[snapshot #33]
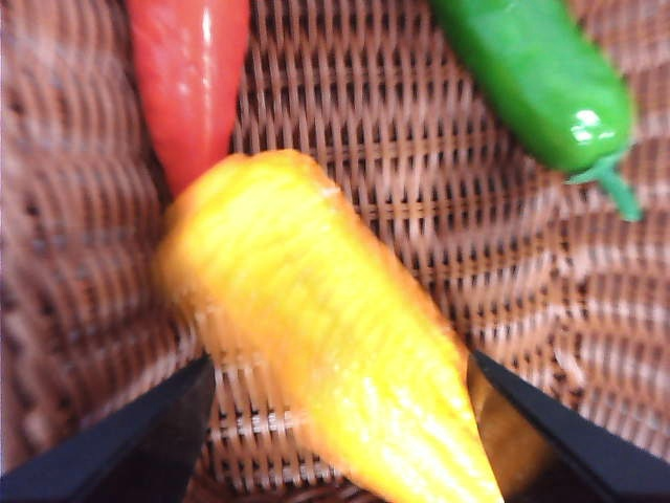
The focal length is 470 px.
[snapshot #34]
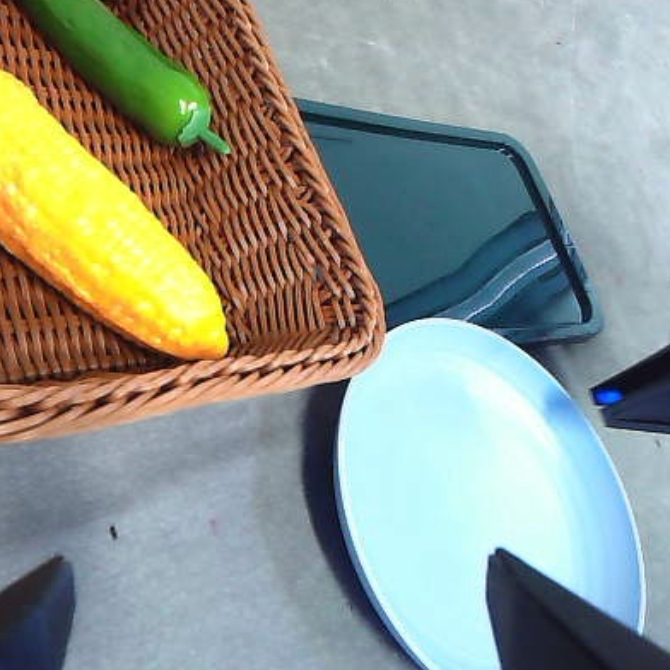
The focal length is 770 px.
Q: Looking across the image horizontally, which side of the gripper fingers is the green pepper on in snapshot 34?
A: left
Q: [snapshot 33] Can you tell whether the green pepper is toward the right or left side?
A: right
